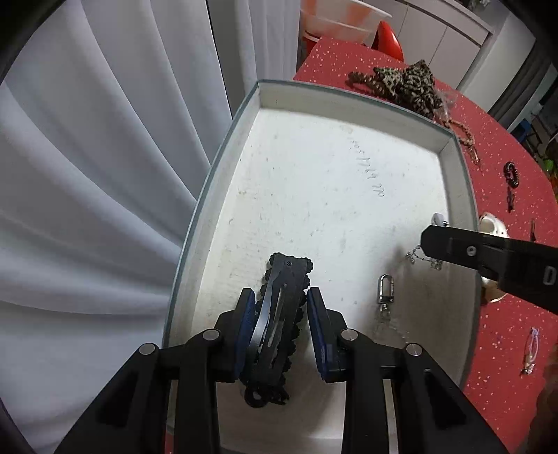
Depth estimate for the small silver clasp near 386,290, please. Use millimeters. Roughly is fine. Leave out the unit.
139
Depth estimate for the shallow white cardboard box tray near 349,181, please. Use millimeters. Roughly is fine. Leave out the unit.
164
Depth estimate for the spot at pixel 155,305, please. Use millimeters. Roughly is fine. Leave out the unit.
382
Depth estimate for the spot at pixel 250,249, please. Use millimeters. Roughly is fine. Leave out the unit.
150
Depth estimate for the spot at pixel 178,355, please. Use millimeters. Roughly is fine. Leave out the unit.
68
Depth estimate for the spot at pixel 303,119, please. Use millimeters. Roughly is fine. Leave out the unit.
185
